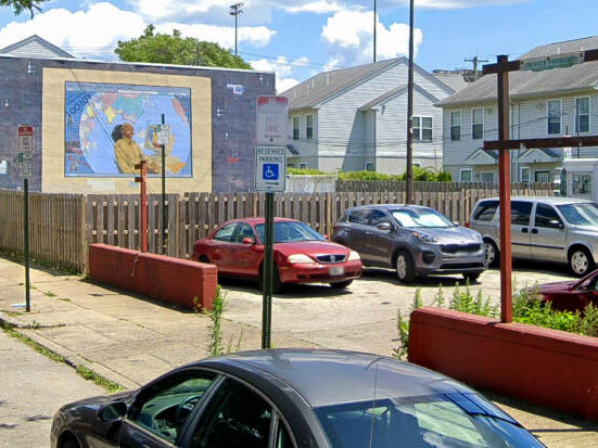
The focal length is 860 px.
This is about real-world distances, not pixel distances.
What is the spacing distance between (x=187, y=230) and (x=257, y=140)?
13.5 metres

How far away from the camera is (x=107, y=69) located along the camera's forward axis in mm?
32865

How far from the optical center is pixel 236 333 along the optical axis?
1219cm

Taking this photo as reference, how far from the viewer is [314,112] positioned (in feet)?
175

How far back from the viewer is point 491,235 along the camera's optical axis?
2032cm

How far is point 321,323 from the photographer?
13.1 meters

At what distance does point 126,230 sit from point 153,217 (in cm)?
71

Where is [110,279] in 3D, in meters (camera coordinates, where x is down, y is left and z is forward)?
(1.13, 3.85, 17.67)

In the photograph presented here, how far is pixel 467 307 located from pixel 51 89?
25496 mm

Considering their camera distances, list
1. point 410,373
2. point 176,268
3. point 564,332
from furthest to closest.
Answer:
point 176,268 → point 564,332 → point 410,373

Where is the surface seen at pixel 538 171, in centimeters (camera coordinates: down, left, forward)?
(-250, -1152, 4118)

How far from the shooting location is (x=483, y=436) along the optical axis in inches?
155

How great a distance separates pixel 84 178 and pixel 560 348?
26.8 m

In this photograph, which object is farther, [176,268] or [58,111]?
[58,111]

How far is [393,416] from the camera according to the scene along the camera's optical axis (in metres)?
3.83

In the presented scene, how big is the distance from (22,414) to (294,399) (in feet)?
17.1

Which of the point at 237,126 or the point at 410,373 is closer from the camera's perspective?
the point at 410,373

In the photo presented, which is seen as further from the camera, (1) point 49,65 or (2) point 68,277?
(1) point 49,65

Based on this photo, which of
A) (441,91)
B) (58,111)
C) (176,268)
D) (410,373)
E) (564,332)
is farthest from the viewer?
(441,91)

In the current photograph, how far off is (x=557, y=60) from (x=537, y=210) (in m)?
12.3

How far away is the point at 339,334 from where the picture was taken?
12115mm

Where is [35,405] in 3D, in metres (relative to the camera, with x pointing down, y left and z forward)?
(1.80, 2.62, 8.63)

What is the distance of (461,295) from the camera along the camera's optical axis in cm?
970
